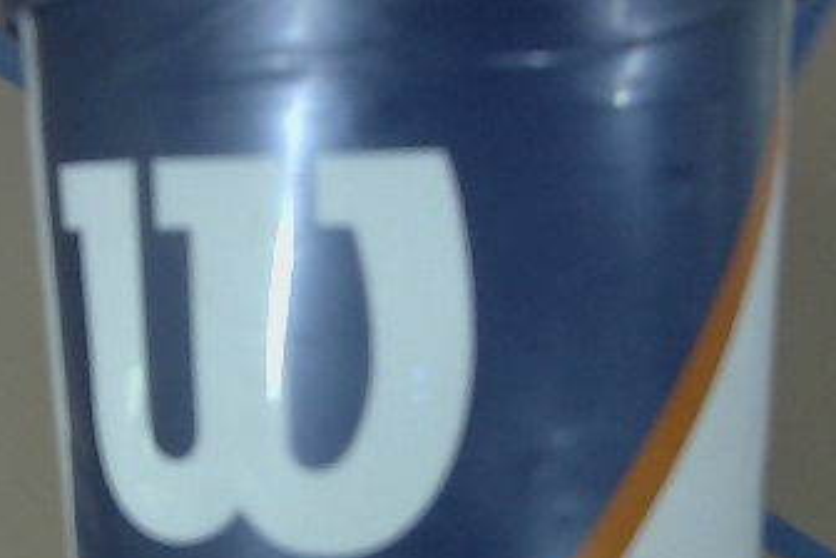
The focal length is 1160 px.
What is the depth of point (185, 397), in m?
0.093
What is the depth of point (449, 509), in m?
0.089
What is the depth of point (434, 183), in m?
0.085
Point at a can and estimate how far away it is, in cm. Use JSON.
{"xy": [406, 85], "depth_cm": 8.3}
